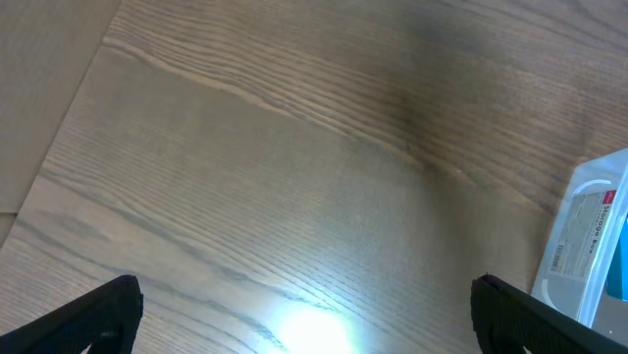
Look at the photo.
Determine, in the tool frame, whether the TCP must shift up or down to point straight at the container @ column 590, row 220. down
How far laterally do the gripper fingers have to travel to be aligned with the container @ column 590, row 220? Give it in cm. right 24.8
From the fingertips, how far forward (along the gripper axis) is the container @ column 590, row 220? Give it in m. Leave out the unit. 0.168
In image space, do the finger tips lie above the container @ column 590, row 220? no
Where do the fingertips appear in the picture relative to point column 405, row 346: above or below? above
